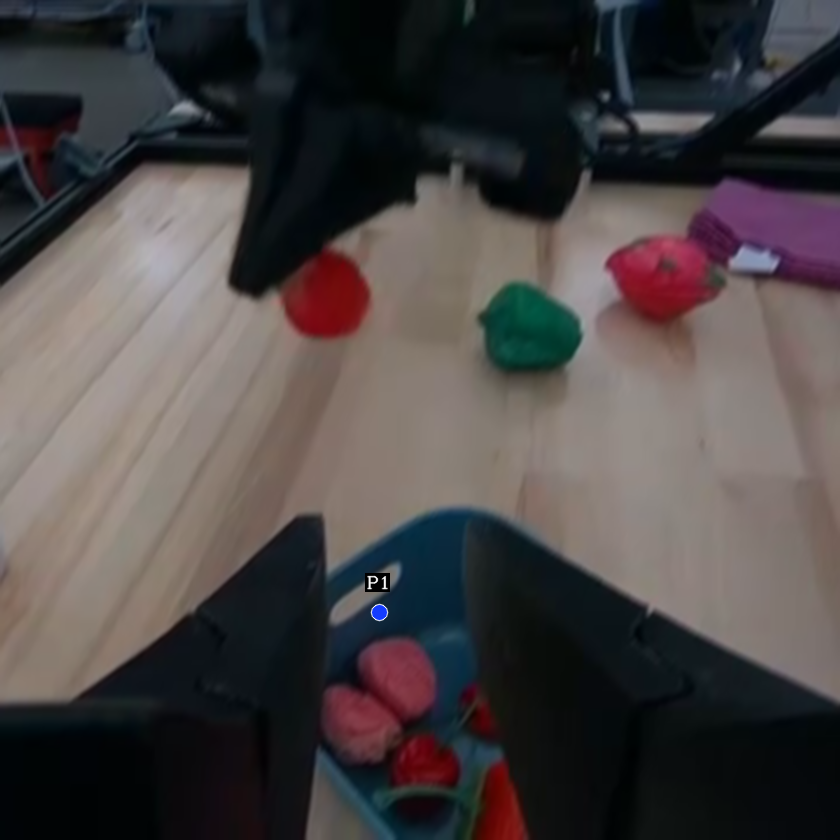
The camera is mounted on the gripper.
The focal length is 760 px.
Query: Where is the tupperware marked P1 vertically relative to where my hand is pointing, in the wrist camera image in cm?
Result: Down 10.4 centimeters.
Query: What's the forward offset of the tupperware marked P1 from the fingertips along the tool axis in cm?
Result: About 14.2 centimeters.
